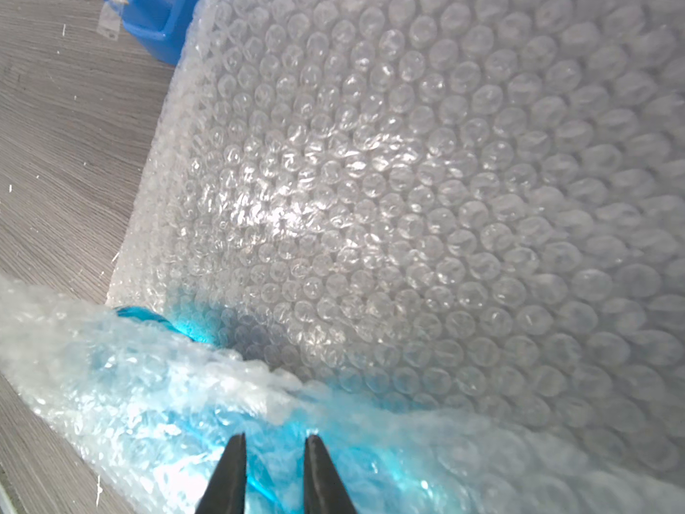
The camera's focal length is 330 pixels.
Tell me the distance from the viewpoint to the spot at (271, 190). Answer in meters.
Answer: around 0.140 m
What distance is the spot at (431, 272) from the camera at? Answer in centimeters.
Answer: around 12.3 cm
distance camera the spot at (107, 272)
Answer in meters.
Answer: around 0.201 m
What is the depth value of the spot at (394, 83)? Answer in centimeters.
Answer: around 12.6 cm
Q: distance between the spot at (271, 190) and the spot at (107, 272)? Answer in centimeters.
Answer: around 14.9 cm
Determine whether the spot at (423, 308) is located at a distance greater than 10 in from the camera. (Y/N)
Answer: N
